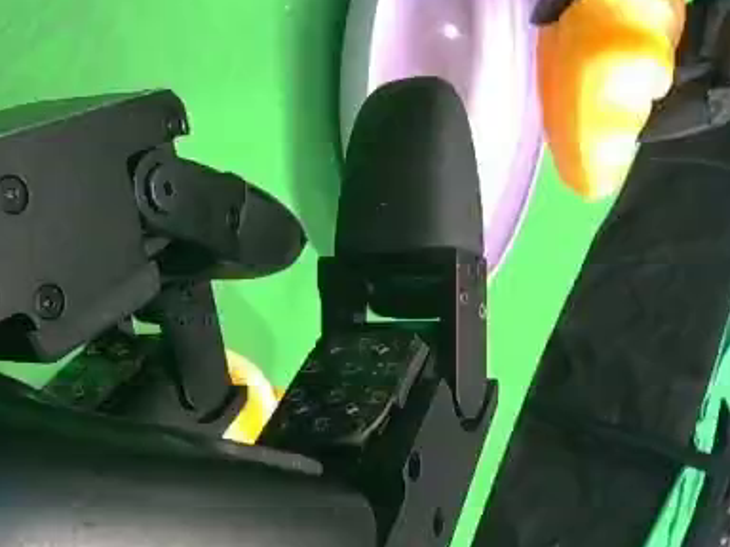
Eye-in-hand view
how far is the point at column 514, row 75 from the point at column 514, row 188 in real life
0.058 metres

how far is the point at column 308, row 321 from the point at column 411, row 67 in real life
0.114 metres

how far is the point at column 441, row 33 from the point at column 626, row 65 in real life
0.085 metres

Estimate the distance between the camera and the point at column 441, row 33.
0.332 metres

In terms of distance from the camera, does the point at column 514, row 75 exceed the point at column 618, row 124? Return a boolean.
True

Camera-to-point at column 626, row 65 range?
0.283 metres

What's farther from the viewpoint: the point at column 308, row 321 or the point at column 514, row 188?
The point at column 514, row 188

